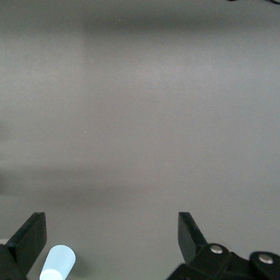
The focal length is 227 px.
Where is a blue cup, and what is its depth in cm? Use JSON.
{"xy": [56, 263], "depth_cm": 55.1}
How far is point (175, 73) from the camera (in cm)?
52.7
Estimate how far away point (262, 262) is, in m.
0.09
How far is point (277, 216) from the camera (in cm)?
57.5
